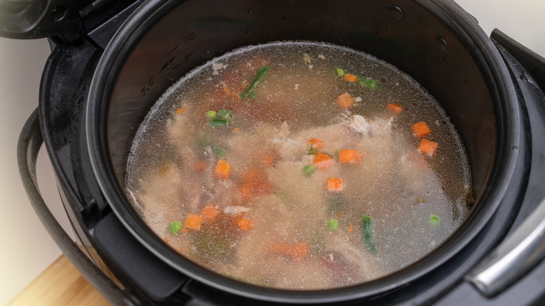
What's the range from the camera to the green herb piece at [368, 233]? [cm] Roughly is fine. approx. 43 cm
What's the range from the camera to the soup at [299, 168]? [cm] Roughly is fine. approx. 45 cm
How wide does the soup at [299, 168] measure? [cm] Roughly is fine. approx. 21 cm
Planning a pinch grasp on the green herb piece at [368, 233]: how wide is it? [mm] approx. 7 mm
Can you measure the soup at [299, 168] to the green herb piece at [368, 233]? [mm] approx. 60 mm
